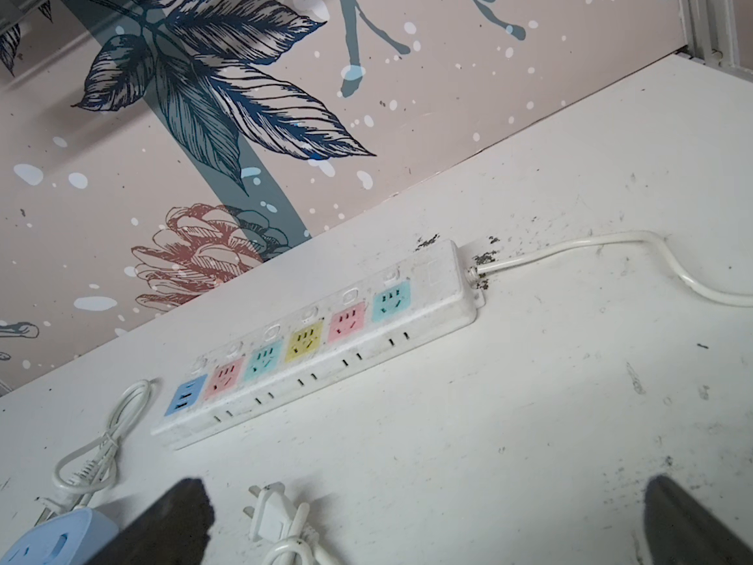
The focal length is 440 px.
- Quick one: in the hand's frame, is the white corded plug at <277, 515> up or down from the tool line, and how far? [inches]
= down 6.5
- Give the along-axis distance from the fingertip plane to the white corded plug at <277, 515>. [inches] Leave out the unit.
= 4.1
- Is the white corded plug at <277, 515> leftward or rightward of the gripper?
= left
